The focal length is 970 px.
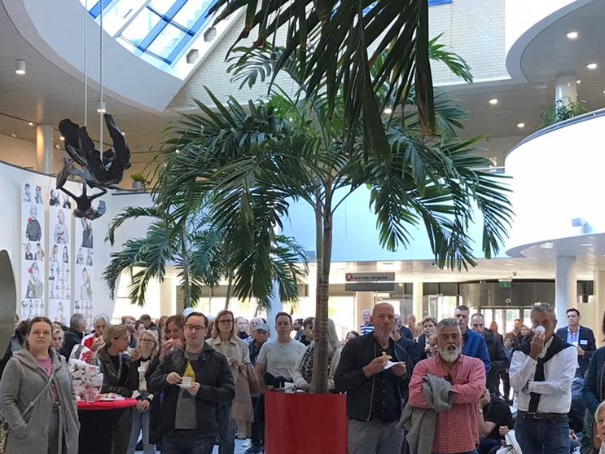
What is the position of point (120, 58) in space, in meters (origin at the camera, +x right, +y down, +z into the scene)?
(-3.83, -3.53, 20.61)

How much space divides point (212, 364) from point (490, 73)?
52.9ft

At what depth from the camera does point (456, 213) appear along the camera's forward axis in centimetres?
812

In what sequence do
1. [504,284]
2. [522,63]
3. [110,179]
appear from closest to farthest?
[110,179]
[522,63]
[504,284]

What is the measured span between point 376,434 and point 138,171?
78.2 feet

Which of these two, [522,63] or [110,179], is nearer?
[110,179]

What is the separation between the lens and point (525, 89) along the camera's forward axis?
21.0m

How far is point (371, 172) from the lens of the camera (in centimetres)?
790

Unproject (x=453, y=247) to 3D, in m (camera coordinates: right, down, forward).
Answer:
(1.29, 0.18, 8.37)

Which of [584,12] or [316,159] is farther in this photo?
[584,12]

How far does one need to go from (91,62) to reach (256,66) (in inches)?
447

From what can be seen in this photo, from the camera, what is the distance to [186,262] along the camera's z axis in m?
16.9

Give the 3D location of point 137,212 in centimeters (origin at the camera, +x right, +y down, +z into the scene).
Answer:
(-293, -25, 1711)

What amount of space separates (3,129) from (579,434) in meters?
20.6

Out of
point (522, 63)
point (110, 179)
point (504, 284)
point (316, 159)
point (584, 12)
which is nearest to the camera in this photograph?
point (316, 159)

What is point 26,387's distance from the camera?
6006 mm

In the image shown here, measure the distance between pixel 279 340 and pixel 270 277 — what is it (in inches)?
102

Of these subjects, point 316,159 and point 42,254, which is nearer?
point 316,159

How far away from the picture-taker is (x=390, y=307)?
668cm

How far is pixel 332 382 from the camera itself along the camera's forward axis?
7994 millimetres

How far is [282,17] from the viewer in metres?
2.35

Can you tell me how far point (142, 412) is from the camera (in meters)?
8.78

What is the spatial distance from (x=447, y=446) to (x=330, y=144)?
114 inches
